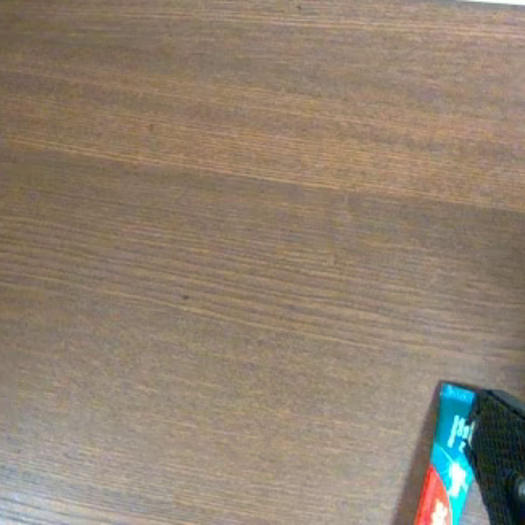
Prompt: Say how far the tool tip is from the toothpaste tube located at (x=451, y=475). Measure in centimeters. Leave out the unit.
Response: 29.1

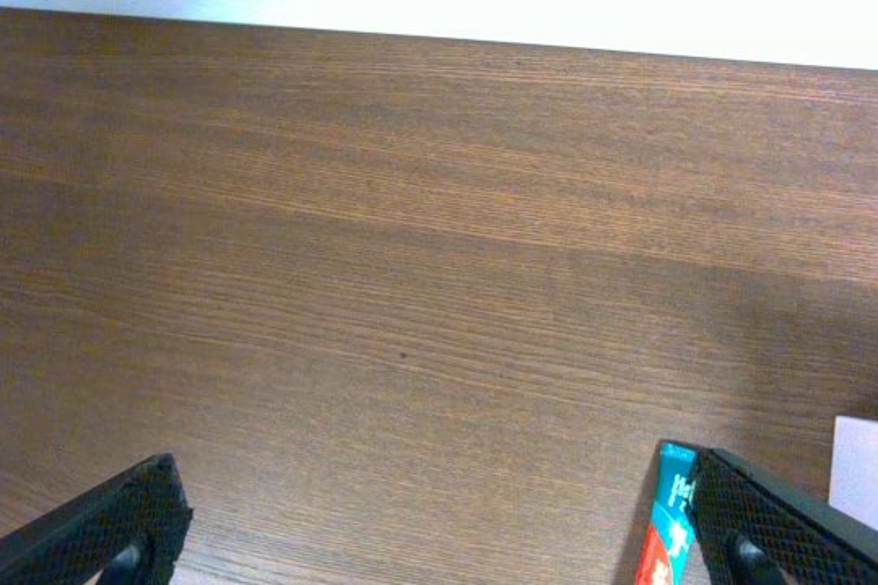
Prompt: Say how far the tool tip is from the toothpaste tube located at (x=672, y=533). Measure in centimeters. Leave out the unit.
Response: 29.1

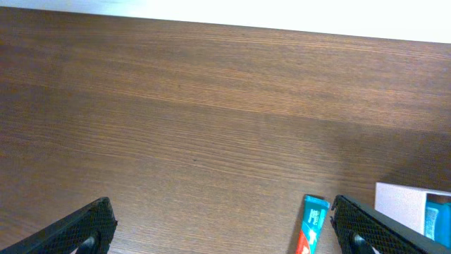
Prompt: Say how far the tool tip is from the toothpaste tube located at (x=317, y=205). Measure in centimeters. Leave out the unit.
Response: 29.3

